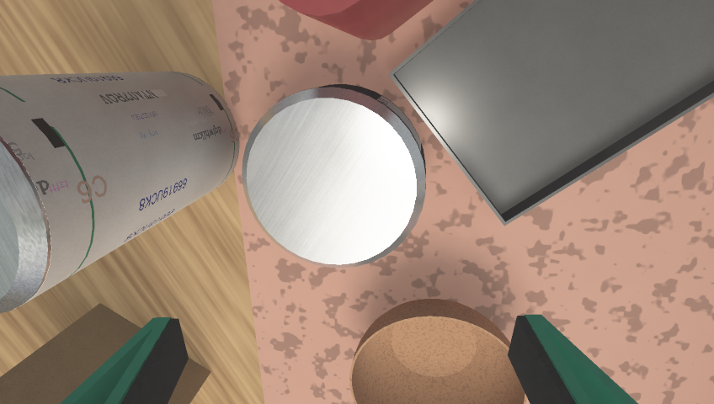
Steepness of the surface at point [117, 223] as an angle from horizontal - 90 degrees
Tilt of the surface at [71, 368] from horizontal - 90 degrees
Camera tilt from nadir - 21 degrees
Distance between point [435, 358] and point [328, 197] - 12.7 centimetres
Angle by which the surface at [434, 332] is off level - 0 degrees
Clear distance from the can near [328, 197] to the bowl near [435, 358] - 3.0 centimetres
